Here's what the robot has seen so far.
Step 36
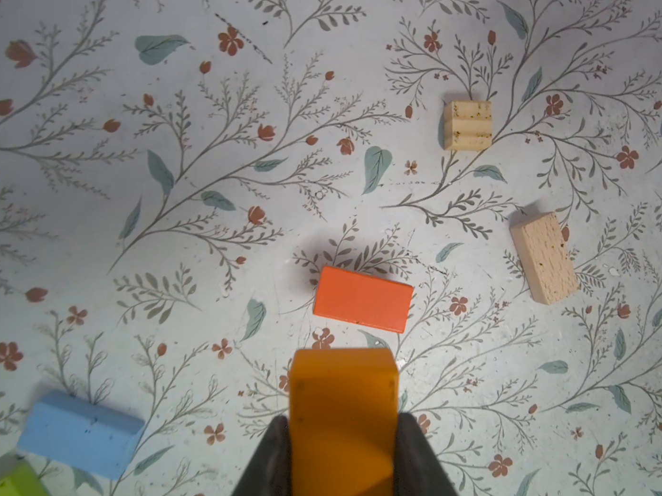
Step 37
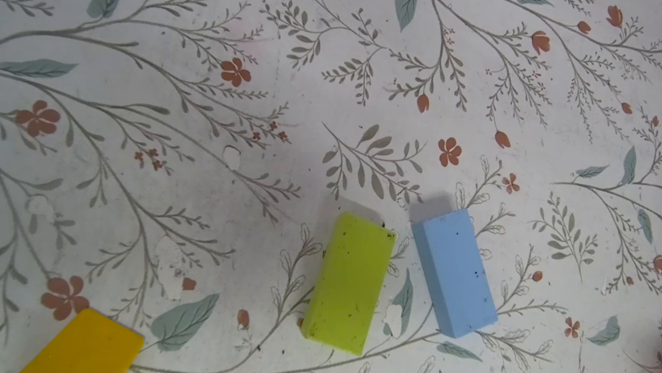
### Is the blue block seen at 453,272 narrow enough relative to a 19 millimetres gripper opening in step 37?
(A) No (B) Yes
A

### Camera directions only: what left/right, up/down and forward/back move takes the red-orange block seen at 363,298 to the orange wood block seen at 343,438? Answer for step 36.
11 millimetres to the left; 18 millimetres down; 118 millimetres back

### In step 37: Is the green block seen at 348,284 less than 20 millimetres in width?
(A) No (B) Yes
A

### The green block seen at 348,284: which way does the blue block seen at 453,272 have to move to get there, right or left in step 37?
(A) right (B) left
B

